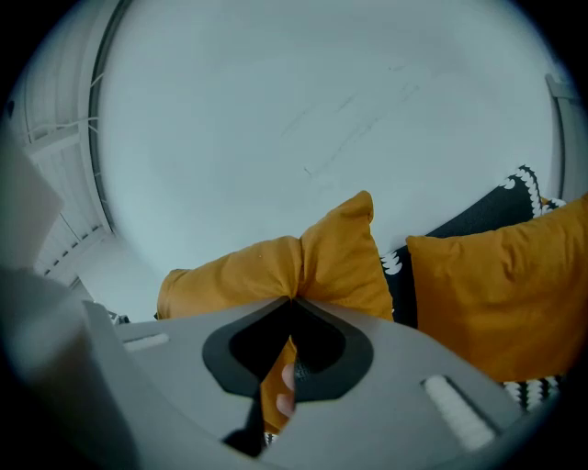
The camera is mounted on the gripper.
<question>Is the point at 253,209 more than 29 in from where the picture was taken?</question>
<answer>No</answer>
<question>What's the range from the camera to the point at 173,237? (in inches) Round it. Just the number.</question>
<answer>26</answer>
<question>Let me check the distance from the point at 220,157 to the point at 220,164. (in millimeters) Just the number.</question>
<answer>21</answer>
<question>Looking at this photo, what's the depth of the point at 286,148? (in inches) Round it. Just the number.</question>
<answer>11</answer>
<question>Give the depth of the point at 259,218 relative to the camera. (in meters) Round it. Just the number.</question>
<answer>0.41</answer>
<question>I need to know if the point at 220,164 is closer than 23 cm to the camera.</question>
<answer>No</answer>
